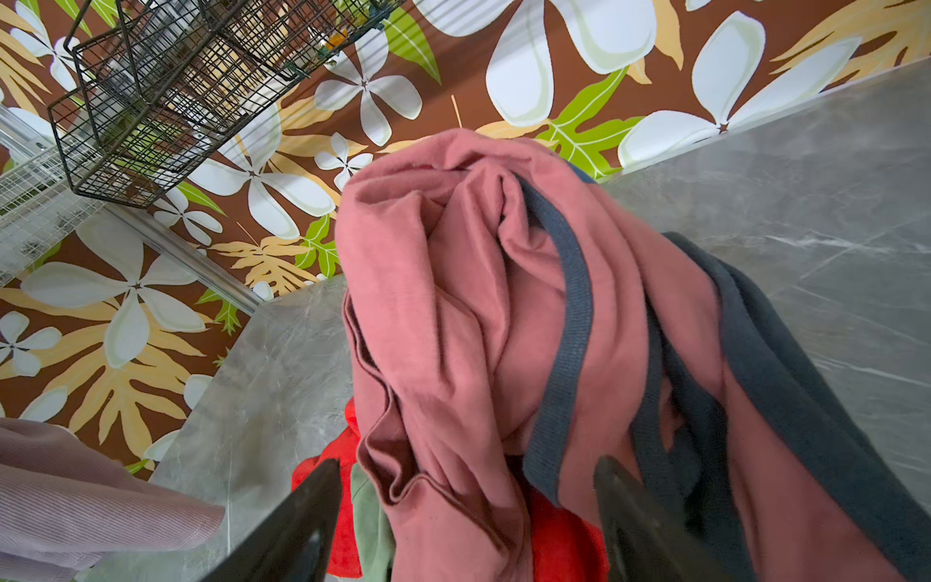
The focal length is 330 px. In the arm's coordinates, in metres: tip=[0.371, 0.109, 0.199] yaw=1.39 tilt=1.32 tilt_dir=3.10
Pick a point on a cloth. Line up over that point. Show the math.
Cloth: at (470, 308)
Spot straight below the gripper: (565, 547)
Error right in the picture: about -0.003 m
Error up in the picture: about 0.077 m
Picture right, in the arm's axes = (cos(yaw), sin(yaw)) = (cos(1.39), sin(1.39)) = (0.180, 0.984)
Picture up, in the arm's axes = (-sin(yaw), cos(yaw)) = (-0.984, 0.180)
Move = error right * picture right + error up * picture up = -0.003 * (0.180, 0.984) + 0.077 * (-0.984, 0.180) = (-0.076, 0.011) m
Target = tip + move = (0.371, 0.109) + (-0.076, 0.011) = (0.295, 0.120) m
Length of the move = sqrt((-0.076)^2 + 0.011^2) = 0.077 m
Lined up to begin with (within 0.02 m)? 0.077 >= 0.02, so no
